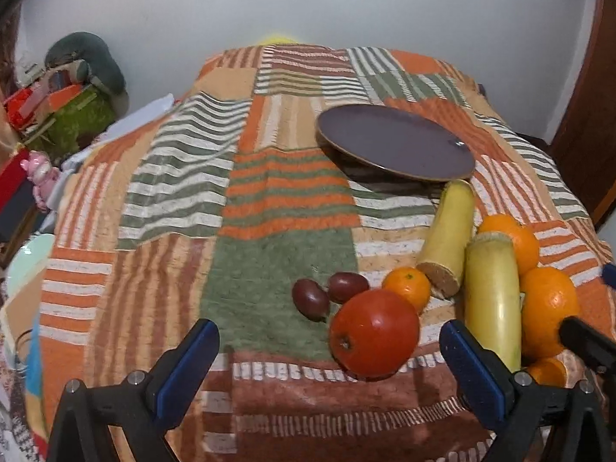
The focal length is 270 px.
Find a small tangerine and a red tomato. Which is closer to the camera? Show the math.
Small tangerine: at (407, 287), depth ≈ 15.6 cm
Red tomato: at (374, 332), depth ≈ 12.2 cm
Compare the depths: 12.2 < 15.6
Closer to the camera: red tomato
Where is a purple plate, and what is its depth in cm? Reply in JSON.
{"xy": [396, 147], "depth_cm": 29.4}
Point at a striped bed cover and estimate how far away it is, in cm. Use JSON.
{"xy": [282, 192], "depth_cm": 22.8}
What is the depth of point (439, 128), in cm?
32.4
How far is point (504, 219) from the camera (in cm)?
18.0
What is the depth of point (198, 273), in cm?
16.9
